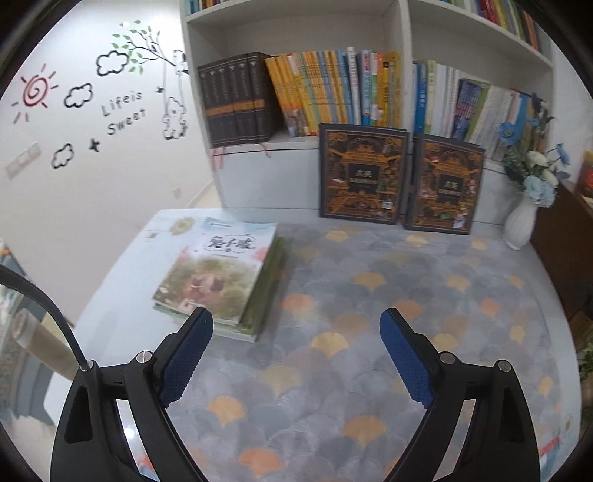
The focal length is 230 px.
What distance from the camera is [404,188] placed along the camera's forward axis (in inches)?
18.90

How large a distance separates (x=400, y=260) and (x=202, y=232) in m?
0.419

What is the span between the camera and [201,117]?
48.7 centimetres

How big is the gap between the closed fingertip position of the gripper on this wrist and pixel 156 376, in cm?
8.6

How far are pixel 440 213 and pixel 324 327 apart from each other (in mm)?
401

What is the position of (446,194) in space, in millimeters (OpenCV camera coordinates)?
(369, -128, 451)

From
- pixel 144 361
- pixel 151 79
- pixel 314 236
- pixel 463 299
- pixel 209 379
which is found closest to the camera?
pixel 144 361

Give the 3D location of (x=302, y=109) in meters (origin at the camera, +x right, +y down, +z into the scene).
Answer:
(0.020, -0.336, 0.484)

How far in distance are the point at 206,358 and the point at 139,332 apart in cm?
18.1

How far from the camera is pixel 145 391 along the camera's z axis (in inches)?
2.01

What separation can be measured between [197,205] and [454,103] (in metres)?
2.300

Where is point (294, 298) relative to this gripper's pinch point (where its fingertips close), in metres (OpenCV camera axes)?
(0.001, 0.055, 0.269)

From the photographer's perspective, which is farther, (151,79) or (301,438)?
(151,79)

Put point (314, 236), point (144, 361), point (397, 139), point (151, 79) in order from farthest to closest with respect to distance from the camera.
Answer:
point (151, 79) → point (314, 236) → point (397, 139) → point (144, 361)

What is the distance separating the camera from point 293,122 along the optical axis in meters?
0.511

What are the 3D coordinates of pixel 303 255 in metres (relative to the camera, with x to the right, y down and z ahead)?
(0.021, 0.016, 0.484)

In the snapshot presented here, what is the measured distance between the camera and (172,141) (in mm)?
1729

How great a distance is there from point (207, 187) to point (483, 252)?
2579 millimetres

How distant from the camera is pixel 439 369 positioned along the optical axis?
63 millimetres

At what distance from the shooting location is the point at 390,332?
0.329 ft

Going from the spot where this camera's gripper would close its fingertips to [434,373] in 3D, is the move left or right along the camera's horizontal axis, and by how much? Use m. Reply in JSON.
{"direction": "right", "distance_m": 0.051}

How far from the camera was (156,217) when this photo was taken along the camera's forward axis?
690 mm

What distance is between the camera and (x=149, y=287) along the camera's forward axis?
1.491 feet

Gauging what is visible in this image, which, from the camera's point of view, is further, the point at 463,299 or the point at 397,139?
the point at 397,139

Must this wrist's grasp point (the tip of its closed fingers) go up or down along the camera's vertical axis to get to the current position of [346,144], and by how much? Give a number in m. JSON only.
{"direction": "up", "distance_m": 0.260}

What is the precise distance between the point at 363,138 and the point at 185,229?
530 millimetres

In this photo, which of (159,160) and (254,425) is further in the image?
(159,160)
